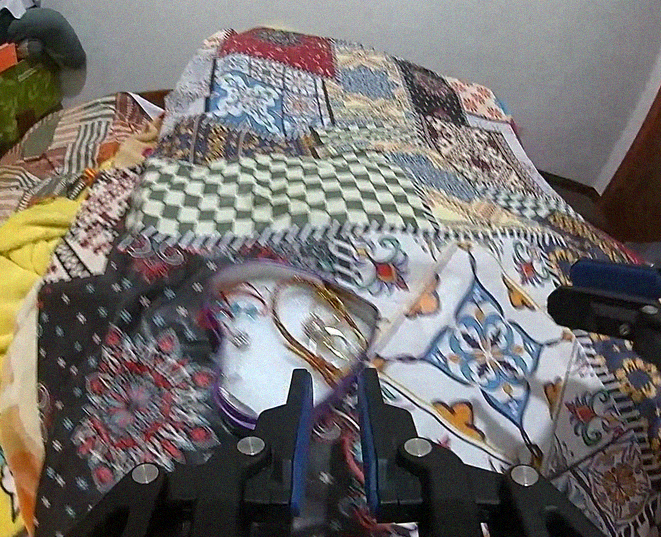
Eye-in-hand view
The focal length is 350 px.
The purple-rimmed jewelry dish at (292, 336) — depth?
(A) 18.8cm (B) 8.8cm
(A) 18.8cm
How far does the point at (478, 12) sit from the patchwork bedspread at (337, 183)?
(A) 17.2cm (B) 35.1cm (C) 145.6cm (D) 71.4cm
(C) 145.6cm
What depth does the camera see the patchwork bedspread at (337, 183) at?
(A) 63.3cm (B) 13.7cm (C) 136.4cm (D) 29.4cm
(D) 29.4cm
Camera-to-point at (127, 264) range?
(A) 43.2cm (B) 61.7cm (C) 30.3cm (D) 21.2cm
(D) 21.2cm
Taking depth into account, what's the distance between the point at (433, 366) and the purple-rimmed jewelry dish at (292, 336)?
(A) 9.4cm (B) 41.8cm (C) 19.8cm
(A) 9.4cm
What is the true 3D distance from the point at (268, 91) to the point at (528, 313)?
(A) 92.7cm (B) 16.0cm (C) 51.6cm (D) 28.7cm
(C) 51.6cm
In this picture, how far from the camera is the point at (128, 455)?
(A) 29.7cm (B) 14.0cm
(B) 14.0cm
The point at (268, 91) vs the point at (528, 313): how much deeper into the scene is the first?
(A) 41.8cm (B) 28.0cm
(B) 28.0cm
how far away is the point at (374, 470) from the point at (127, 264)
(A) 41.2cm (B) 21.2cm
(B) 21.2cm
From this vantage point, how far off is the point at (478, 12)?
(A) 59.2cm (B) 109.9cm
(B) 109.9cm
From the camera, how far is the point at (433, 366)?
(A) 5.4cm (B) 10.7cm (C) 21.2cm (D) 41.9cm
(C) 21.2cm
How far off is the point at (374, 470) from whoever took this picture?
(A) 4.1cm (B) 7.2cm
(B) 7.2cm
